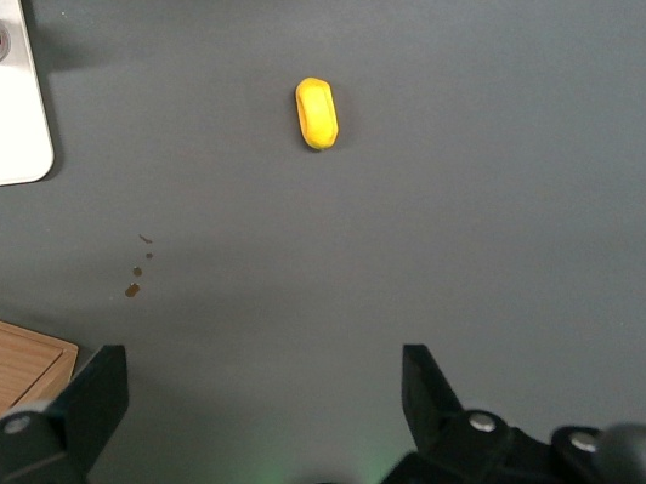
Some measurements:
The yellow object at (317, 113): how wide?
roughly 4.3 centimetres
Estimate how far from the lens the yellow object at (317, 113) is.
52.5 centimetres.
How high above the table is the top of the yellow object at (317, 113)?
Its top is 4.8 centimetres up.
